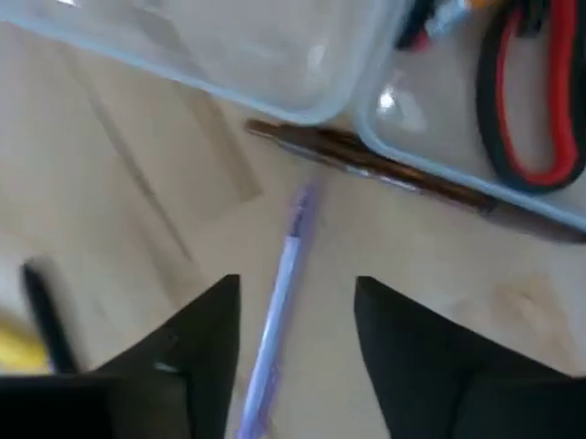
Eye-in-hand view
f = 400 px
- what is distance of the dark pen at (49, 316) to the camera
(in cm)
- Its depth is about 18.4 cm.
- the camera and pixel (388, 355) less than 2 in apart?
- No
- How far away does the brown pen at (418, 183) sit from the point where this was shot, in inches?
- I'd say 6.5 in.
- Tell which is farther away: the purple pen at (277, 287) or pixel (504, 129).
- I think the purple pen at (277, 287).
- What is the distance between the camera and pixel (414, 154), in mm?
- Maybe 163 mm.
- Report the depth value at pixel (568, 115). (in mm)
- It's about 147 mm away.
